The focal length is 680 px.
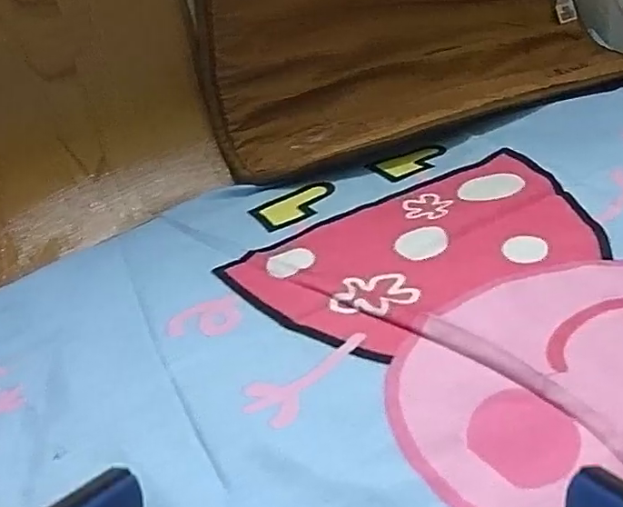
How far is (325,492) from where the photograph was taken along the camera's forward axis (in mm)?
234

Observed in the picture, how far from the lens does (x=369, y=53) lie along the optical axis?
0.534 meters

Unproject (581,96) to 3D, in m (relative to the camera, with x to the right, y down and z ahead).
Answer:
(0.205, -0.124, 0.484)

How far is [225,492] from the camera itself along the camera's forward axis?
24.3cm

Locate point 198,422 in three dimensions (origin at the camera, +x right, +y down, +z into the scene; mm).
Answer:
(-49, 71, 279)

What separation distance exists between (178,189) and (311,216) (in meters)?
0.136

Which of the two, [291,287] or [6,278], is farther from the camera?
[6,278]

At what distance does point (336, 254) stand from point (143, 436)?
0.482 ft

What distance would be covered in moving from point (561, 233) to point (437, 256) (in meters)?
0.068

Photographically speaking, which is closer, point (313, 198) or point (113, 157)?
point (313, 198)

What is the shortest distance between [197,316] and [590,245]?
205 millimetres

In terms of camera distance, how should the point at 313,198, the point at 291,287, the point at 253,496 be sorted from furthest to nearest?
the point at 313,198
the point at 291,287
the point at 253,496

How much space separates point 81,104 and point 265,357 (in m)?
0.272

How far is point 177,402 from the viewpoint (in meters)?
0.291

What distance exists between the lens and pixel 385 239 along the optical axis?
370 mm

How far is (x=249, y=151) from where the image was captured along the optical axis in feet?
1.645

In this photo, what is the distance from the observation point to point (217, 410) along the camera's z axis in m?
0.282

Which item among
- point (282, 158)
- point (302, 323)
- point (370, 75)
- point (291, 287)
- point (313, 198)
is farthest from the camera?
point (370, 75)

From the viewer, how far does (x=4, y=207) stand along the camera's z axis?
1.518ft

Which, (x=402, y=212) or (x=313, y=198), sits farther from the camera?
(x=313, y=198)

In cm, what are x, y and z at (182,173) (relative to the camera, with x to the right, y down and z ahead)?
(-9.8, -6.1, 50.7)

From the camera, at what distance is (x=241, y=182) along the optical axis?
0.484 meters

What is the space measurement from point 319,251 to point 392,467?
0.160 m
